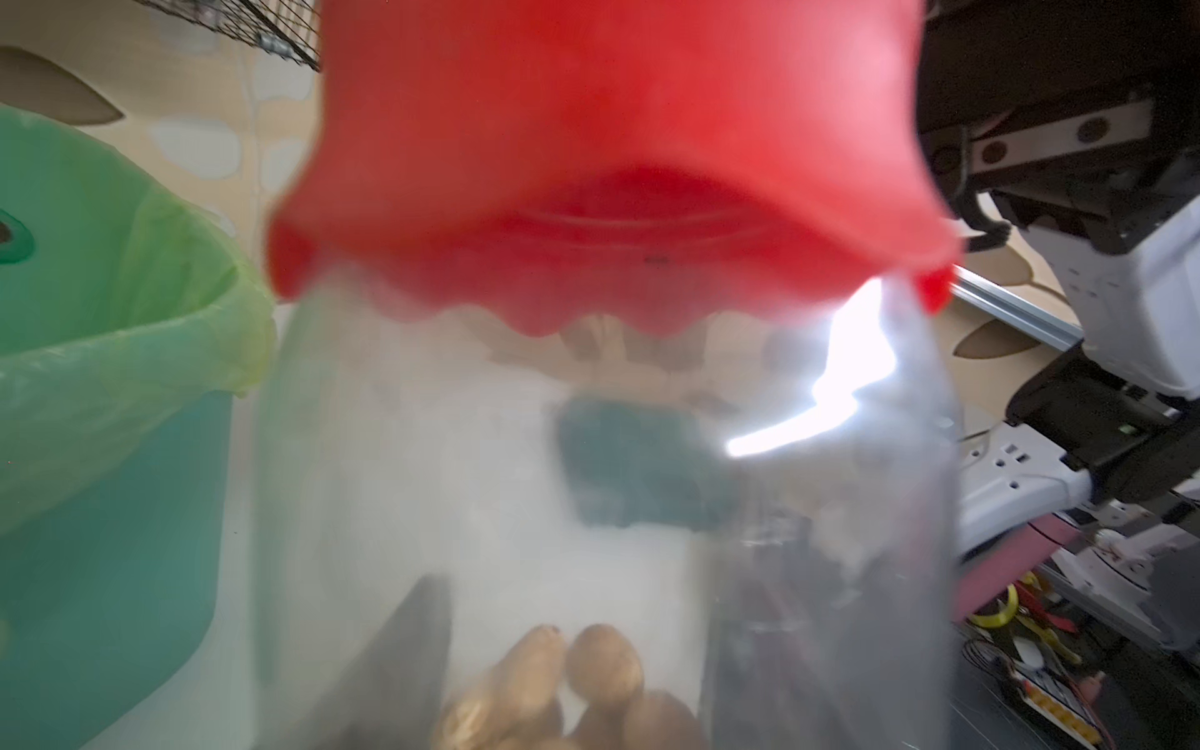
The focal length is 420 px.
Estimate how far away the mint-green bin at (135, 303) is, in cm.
22.2
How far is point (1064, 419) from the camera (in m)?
0.35
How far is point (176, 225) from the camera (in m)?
0.21
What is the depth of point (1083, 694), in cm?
64.2
